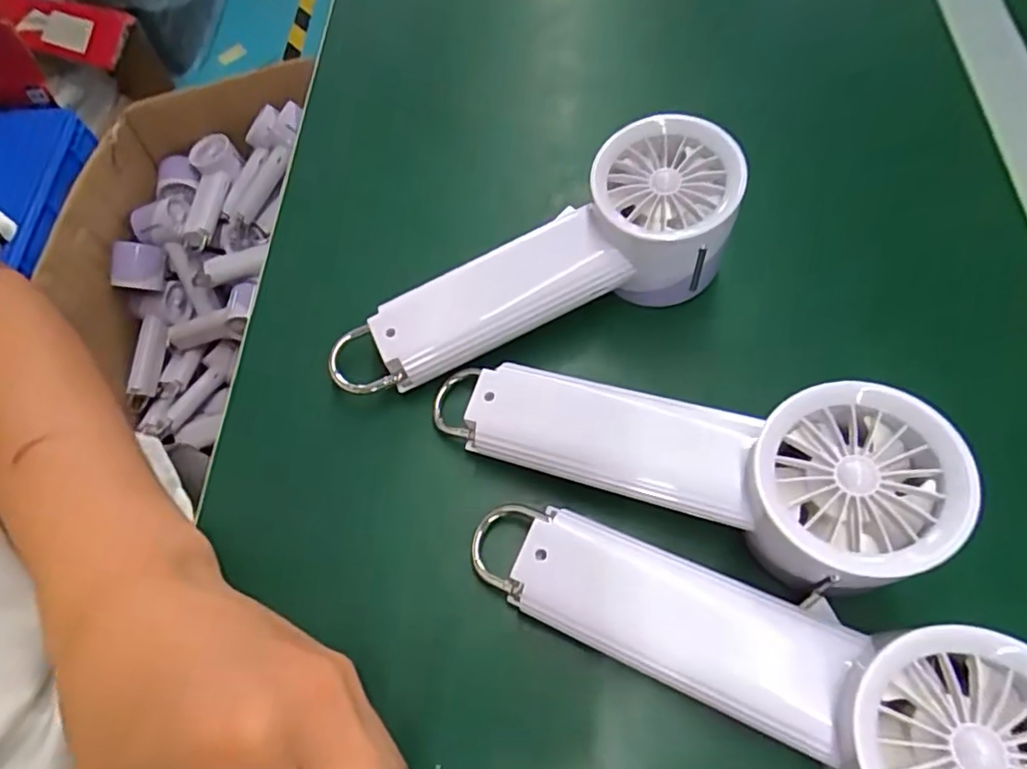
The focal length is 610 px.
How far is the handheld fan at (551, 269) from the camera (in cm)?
27.8
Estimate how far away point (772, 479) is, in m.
0.20
